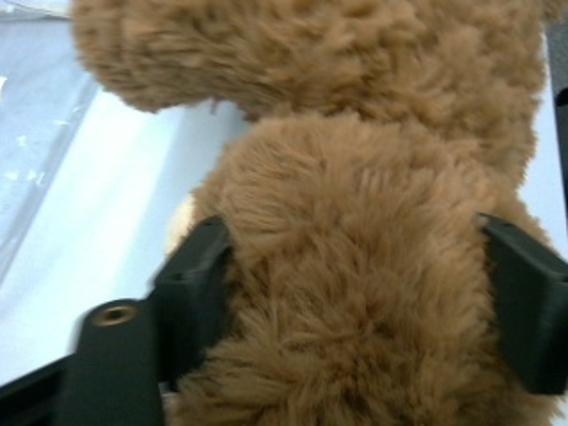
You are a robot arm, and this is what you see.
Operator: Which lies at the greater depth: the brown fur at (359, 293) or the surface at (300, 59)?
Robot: The more distant is the surface at (300, 59).
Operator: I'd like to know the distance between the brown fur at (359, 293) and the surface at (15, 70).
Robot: They're about 13.2 in apart.
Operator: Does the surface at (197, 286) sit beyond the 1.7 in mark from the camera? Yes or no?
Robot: Yes
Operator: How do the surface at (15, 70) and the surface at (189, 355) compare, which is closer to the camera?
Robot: The surface at (189, 355) is closest.
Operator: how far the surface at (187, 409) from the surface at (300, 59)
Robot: Somewhere around 3.8 in.
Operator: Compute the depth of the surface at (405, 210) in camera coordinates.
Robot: 3.4 in, roughly.
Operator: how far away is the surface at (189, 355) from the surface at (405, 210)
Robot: My estimate is 2.2 in.
